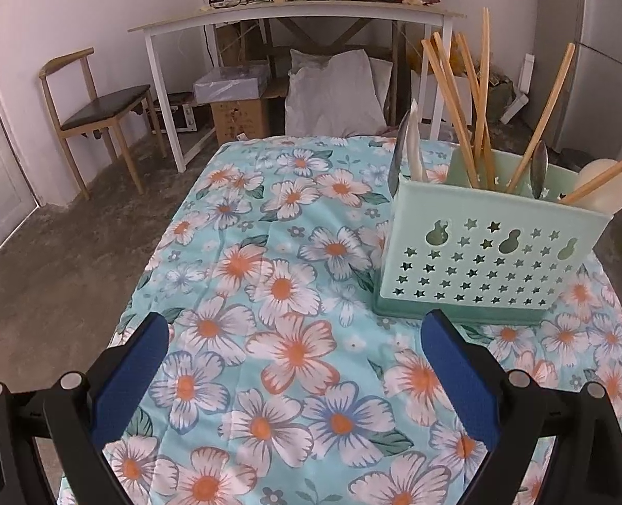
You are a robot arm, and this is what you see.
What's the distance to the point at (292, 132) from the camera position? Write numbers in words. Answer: fifty-seven inches
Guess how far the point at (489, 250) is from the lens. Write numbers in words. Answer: eight inches
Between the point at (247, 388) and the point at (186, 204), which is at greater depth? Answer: the point at (186, 204)
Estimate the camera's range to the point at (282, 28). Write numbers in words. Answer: sixty-eight inches
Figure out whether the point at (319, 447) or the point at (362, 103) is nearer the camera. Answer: the point at (319, 447)
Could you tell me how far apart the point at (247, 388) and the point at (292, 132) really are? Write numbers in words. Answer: fifty-five inches
